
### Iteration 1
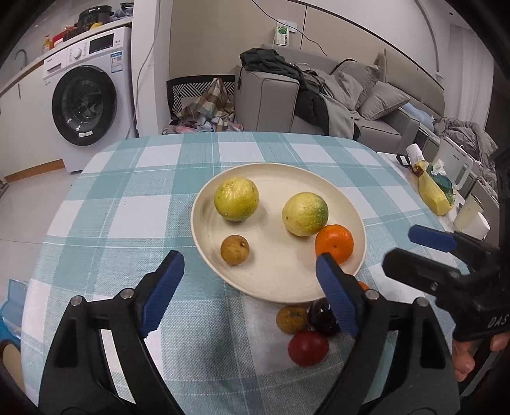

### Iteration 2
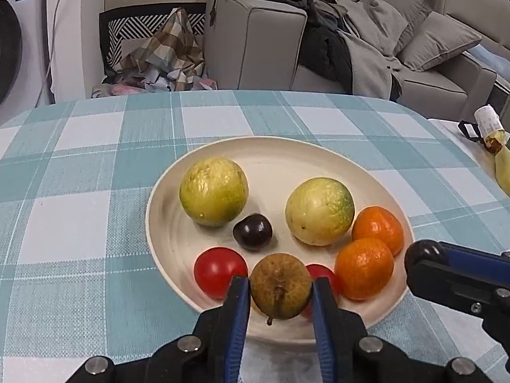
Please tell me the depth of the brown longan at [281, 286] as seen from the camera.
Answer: About 11.4 centimeters
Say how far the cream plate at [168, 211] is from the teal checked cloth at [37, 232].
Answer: About 11.5 centimeters
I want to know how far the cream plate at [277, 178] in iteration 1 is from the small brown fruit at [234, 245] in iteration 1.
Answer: About 14.1 centimeters
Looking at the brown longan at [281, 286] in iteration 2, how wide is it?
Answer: About 2.4 centimeters
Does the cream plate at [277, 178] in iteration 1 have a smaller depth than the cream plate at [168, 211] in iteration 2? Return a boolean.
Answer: False
